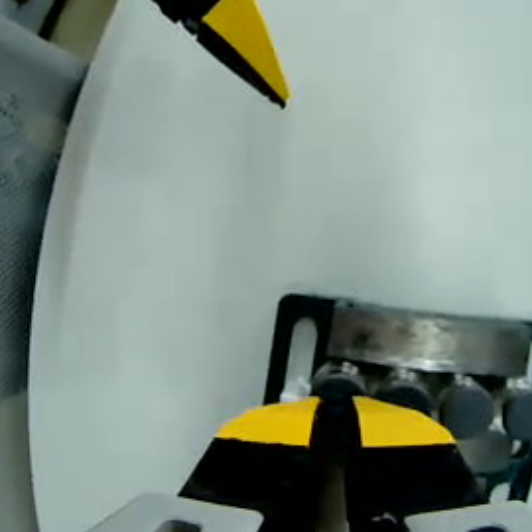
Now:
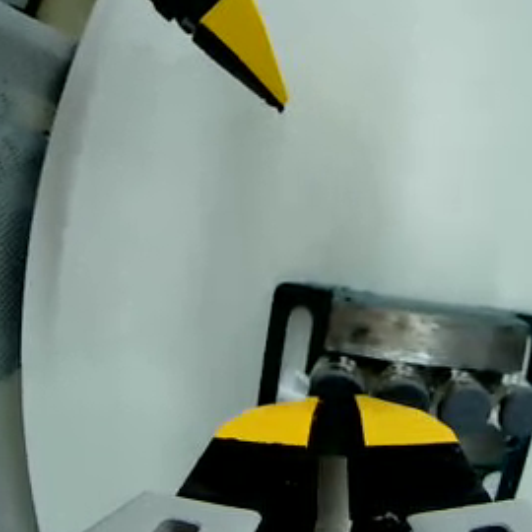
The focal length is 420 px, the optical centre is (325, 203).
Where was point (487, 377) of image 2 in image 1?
[490, 381]
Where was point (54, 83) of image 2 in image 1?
[65, 103]
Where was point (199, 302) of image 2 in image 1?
[206, 314]
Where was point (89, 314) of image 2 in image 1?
[97, 326]
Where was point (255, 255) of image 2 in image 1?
[260, 264]
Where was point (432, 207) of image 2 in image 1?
[434, 218]
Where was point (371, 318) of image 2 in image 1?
[373, 323]
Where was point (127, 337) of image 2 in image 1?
[134, 350]
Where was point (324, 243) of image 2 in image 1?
[328, 255]
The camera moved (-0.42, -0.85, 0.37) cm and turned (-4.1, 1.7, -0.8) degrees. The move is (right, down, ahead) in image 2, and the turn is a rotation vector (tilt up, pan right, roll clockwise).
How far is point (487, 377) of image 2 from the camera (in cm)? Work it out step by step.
Match in image 1: (490, 381)
Lens distortion: too large to triangulate
Estimated depth ~ 14.1 cm
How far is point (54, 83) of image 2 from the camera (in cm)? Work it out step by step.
Match in image 1: (65, 103)
Lens distortion: too large to triangulate
Estimated depth ~ 23.9 cm
